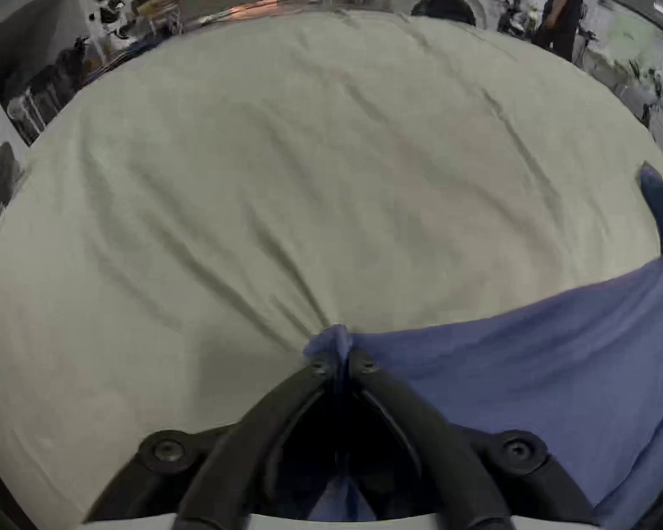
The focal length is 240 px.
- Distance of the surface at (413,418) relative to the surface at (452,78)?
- 30.6 cm
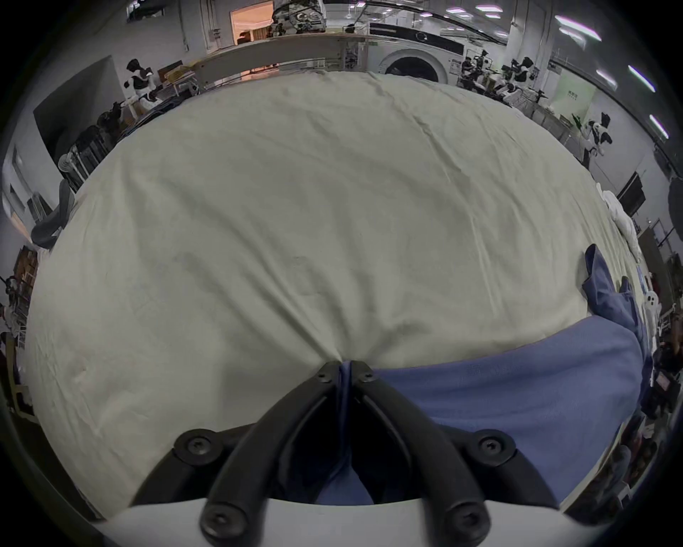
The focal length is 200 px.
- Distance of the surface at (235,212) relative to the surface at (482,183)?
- 26.0 cm
